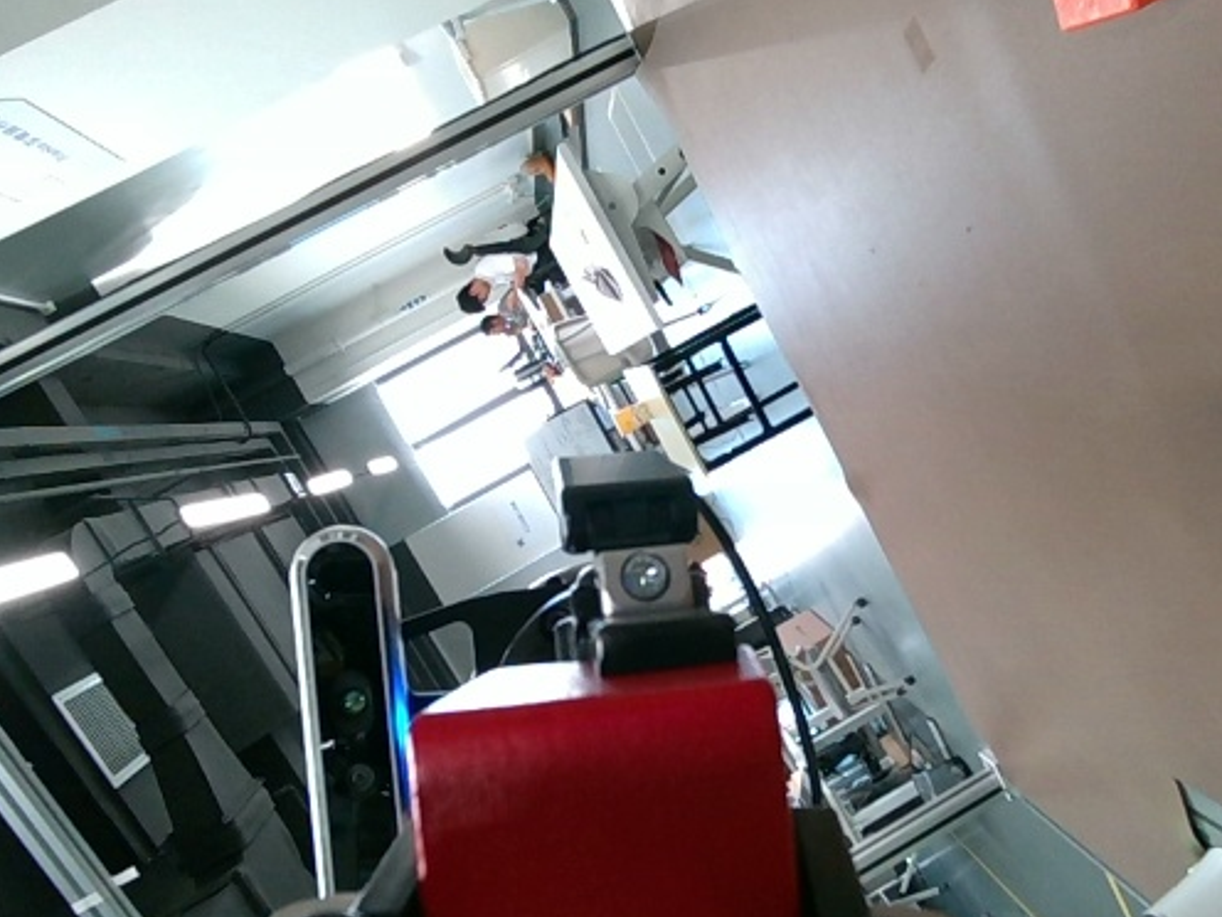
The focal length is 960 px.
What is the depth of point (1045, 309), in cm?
64.0
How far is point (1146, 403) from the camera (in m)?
0.59
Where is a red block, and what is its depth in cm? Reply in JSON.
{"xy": [604, 883], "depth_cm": 12.8}
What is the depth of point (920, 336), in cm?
85.9
